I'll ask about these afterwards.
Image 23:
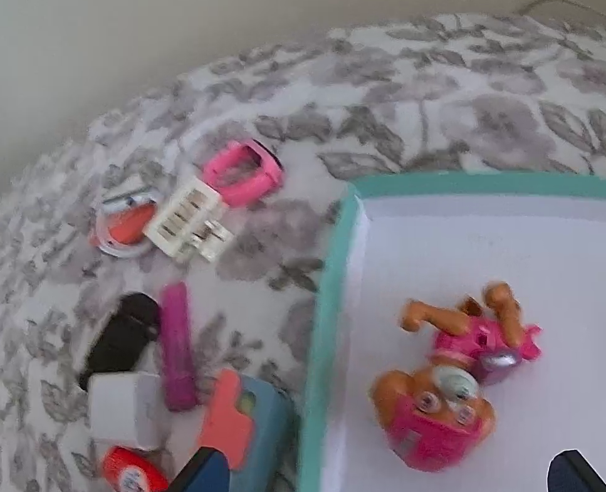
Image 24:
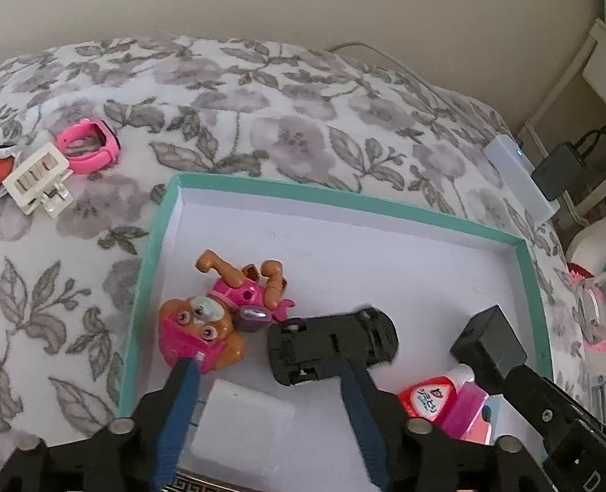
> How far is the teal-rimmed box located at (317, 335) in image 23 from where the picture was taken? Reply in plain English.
Relative to the camera, the teal-rimmed box located at (317, 335) in image 23 sits at a depth of 15.5cm.
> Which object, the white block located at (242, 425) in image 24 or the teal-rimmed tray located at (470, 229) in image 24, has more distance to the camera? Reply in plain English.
For the white block located at (242, 425) in image 24 versus the teal-rimmed tray located at (470, 229) in image 24, the deeper object is the teal-rimmed tray.
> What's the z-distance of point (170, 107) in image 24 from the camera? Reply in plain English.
The camera is separated from point (170, 107) in image 24 by 25.3cm.
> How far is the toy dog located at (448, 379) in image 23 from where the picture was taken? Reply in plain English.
The range from the camera to the toy dog located at (448, 379) in image 23 is 12.0cm.
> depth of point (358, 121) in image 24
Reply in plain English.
The photo places point (358, 121) in image 24 at a depth of 31.1cm.
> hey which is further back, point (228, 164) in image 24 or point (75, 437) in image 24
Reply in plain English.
When point (228, 164) in image 24 and point (75, 437) in image 24 are compared by camera distance, the farther is point (228, 164) in image 24.
